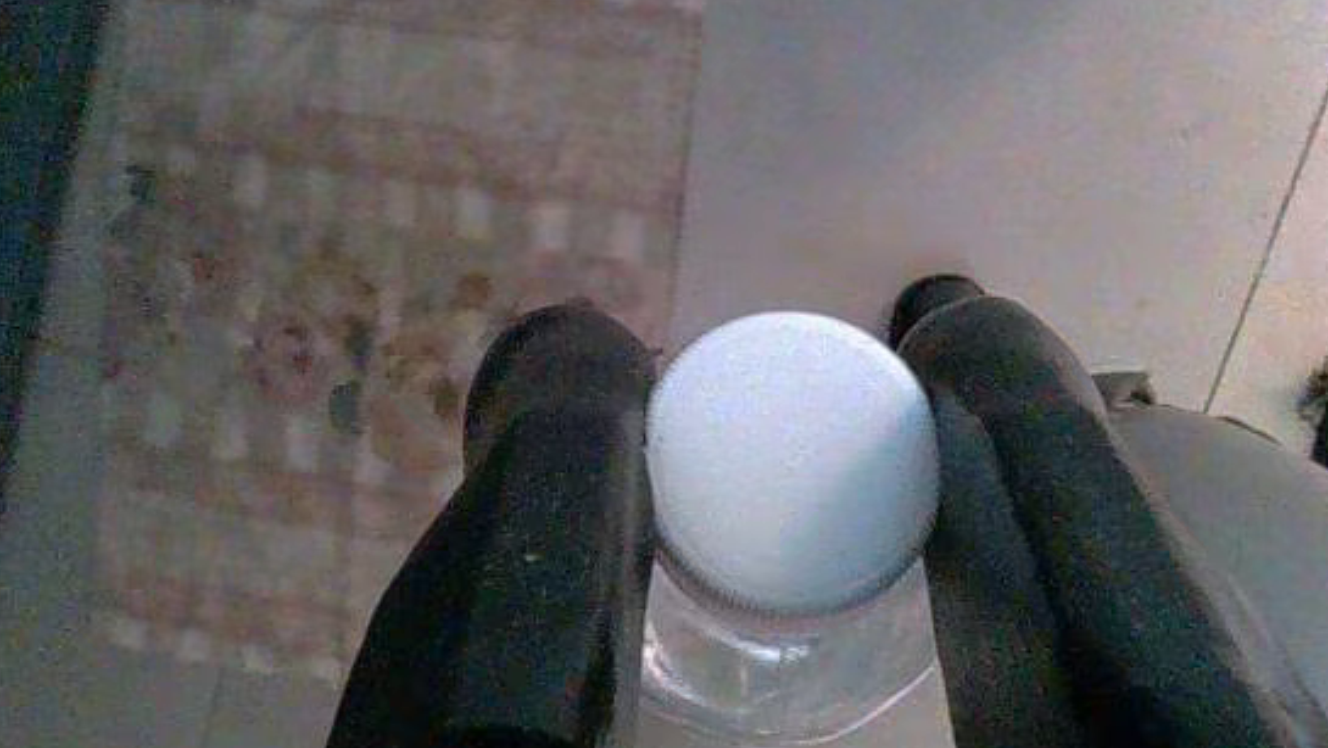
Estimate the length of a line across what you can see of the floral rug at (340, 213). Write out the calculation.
Physical size ≈ 39.6 cm
Endpoints: (109, 186), (673, 253)
Apparent size = √((673 − 109)² + (253 − 186)²) = 568 px
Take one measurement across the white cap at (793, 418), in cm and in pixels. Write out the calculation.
Physical size ≈ 2.6 cm
Endpoints: (793, 313), (793, 612)
Apparent size = 612 − 313 = 299 px
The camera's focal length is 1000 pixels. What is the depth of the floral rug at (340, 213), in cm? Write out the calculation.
Depth = focal length × physical size / apparent size = 1000 × 39.6 / 568 = 69.7 cm
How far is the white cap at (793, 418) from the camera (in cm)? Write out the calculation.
Depth = focal length × physical size / apparent size = 1000 × 2.6 / 299 = 8.7 cm
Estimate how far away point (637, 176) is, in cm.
66.2
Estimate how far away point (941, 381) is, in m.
0.09
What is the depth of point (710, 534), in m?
0.08
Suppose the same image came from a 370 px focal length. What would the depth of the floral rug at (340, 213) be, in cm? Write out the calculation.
Depth = focal length × physical size / apparent size = 370 × 39.6 / 568 = 25.8 cm
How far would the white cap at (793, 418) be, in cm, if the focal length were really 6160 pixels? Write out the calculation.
Depth = focal length × physical size / apparent size = 6160 × 2.6 / 299 = 53.6 cm
